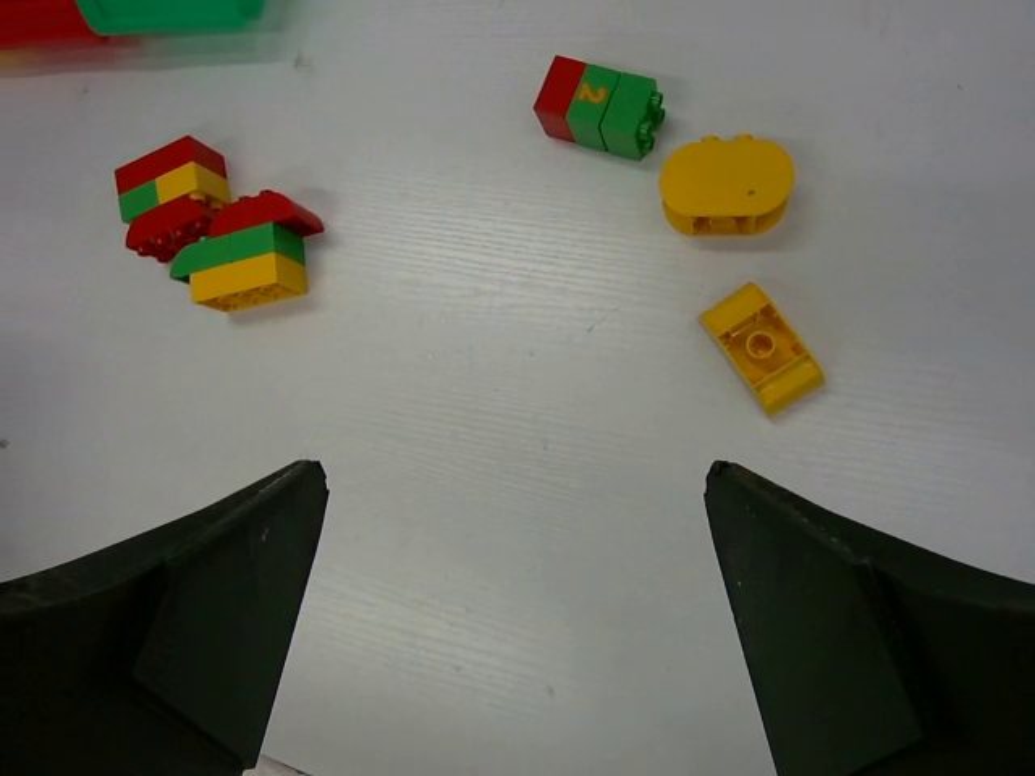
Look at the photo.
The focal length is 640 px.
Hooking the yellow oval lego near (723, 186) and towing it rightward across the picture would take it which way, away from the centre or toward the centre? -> away from the centre
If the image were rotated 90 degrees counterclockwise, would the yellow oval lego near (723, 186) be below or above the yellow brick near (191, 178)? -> above
